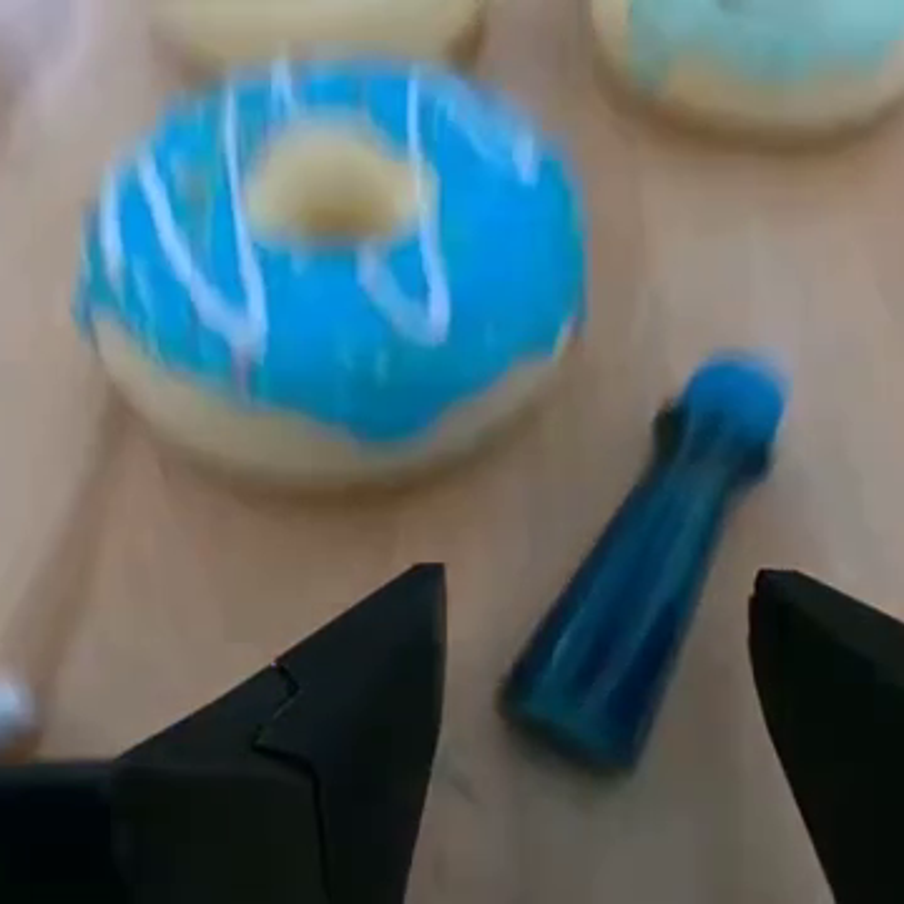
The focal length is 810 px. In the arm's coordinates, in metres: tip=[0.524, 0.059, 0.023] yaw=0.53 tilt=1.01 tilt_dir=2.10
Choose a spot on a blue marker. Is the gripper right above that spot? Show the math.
Blue marker: at (651, 571)
Where the gripper would land: (595, 592)
Offset right in the image ≈ 0.008 m
Offset up in the image ≈ 0.002 m
Image right, in the arm's axes = (cos(yaw), sin(yaw)) = (cos(0.53), sin(0.53)) = (0.863, 0.506)
Image up, in the arm's axes = (-sin(yaw), cos(yaw)) = (-0.506, 0.863)
Move = offset right × image right + offset up × image up = 0.008 × (0.863, 0.506) + 0.002 × (-0.506, 0.863) = (0.006, 0.006) m
Target = tip + move = (0.524, 0.059) + (0.006, 0.006) = (0.530, 0.065) m
Distance to move = √(0.006² + 0.006²) = 0.008 m
Lined up (within 0.02 m)? 0.008 < 0.02, so yes
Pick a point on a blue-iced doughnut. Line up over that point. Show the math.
Blue-iced doughnut: at (330, 262)
Where the gripper would land: (595, 592)
Offset right in the image ≈ -0.037 m
Offset up in the image ≈ 0.043 m
Image right, in the arm's axes = (cos(yaw), sin(yaw)) = (cos(0.53), sin(0.53)) = (0.863, 0.506)
Image up, in the arm's axes = (-sin(yaw), cos(yaw)) = (-0.506, 0.863)
Move = offset right × image right + offset up × image up = -0.037 × (0.863, 0.506) + 0.043 × (-0.506, 0.863) = (-0.054, 0.018) m
Target = tip + move = (0.524, 0.059) + (-0.054, 0.018) = (0.470, 0.077) m
Distance to move = √((-0.054)² + 0.018²) = 0.057 m
Lined up before the move (within 0.02 m)? 0.057 ≥ 0.02, so no
